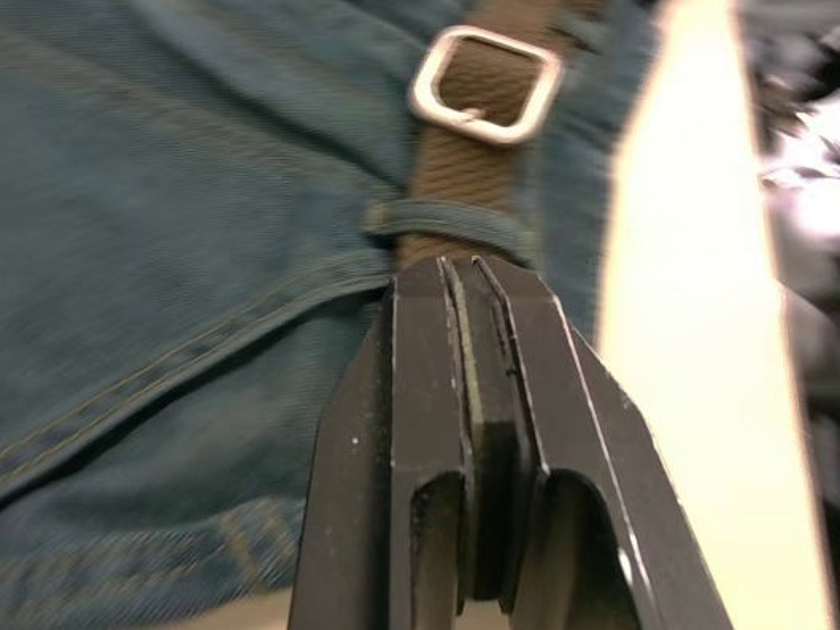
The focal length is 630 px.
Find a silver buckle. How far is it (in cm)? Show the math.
Position in the image: (467, 121)
Edge pixels: (421, 64), (549, 107)
Size in pixels = √((549 - 421)² + (107 - 64)²) = 135 px
Real size ≈ 4.4 cm
Distance from the camera = focal length · real size / size in pixels = 630 · 4.4 / 135 = 20.5 cm
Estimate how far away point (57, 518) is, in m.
0.125
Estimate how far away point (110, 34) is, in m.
0.192
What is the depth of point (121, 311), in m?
0.151
